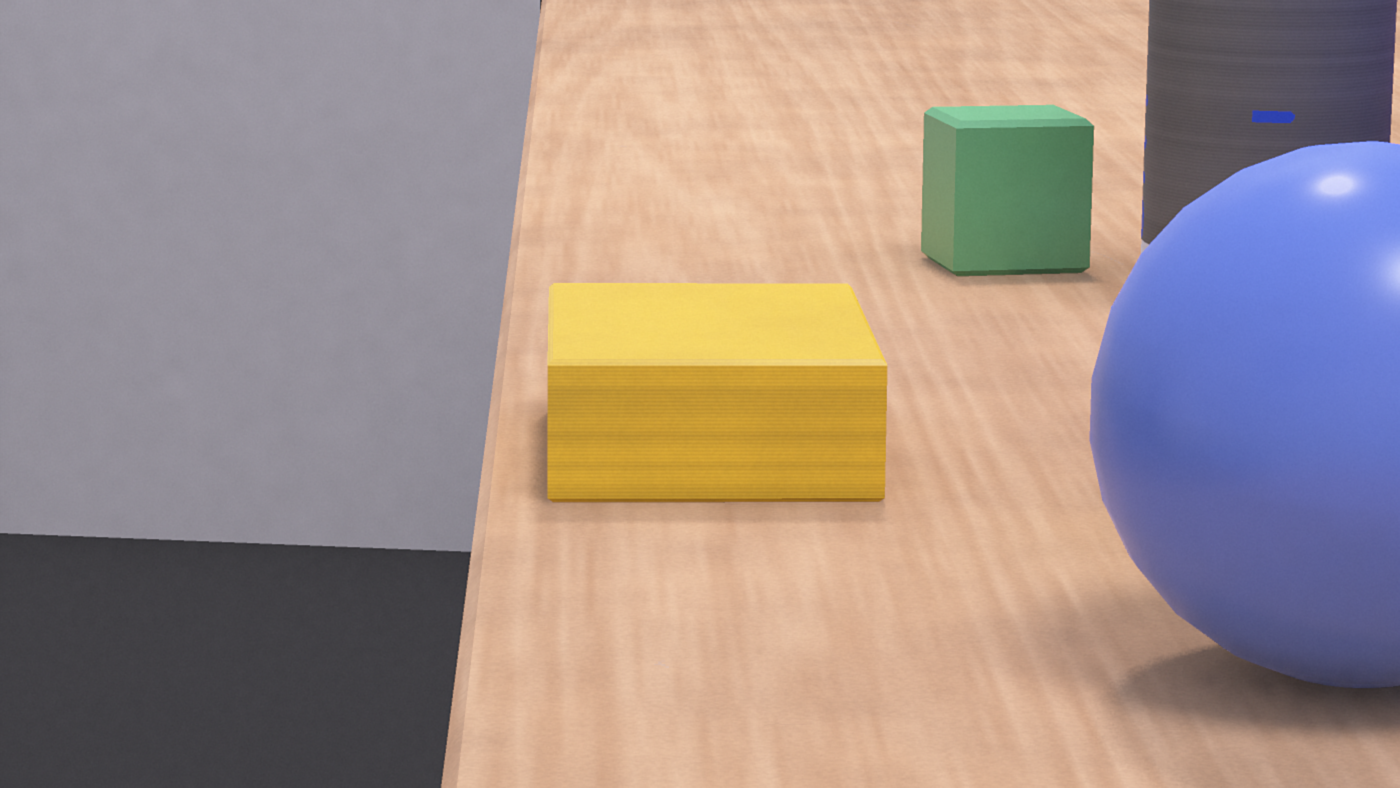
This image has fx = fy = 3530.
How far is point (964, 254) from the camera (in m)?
0.72
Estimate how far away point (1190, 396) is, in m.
0.41
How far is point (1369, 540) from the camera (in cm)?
40.4
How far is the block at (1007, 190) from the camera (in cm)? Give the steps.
Real size ≈ 3.5 cm
Edges: (1007, 105), (1007, 274)
Size in the image = 274 - 105 = 169 px
Distance = focal length · real size / size in the image = 3530 · 3.5 / 169 = 73.1 cm
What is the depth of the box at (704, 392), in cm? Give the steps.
Real size ≈ 5.0 cm
Edges: (548, 392), (886, 392)
Size in the image = 886 - 548 = 338 px
Distance = focal length · real size / size in the image = 3530 · 5.0 / 338 = 52.2 cm
